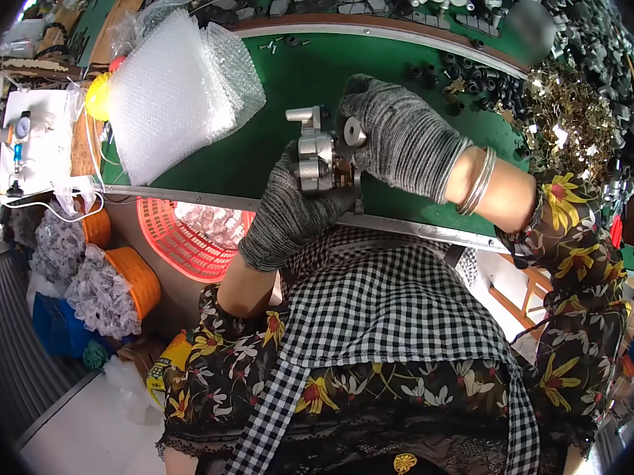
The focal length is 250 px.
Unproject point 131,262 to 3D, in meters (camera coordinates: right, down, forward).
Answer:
(-1.174, 0.166, 1.210)

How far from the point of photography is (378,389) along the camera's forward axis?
15.6cm

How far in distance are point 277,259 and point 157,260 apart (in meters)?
1.574

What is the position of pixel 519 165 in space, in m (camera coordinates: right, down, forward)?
(0.293, -0.103, 0.252)

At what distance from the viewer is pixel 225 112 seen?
0.924 ft

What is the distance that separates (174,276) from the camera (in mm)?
1406

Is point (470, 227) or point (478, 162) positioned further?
point (470, 227)

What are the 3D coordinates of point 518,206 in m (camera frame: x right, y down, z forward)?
(0.142, -0.021, 0.128)

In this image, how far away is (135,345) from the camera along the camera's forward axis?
119.9 cm

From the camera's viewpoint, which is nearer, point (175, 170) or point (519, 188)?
point (519, 188)

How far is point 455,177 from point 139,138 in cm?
38.9

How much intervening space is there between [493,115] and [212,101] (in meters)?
0.382

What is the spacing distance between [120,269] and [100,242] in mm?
420

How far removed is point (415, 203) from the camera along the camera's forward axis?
0.293 m

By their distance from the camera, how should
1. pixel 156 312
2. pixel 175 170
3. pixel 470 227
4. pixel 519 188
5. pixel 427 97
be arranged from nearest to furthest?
pixel 519 188, pixel 427 97, pixel 470 227, pixel 175 170, pixel 156 312

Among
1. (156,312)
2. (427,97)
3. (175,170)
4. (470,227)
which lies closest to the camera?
(427,97)

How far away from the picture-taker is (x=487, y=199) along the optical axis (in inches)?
5.37

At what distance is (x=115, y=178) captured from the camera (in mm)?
363

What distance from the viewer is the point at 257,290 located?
25.1 centimetres

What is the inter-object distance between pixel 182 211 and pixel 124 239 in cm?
75.6

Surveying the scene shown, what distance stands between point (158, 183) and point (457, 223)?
0.458 meters

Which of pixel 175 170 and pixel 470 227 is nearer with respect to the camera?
pixel 470 227

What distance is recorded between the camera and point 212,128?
0.934ft
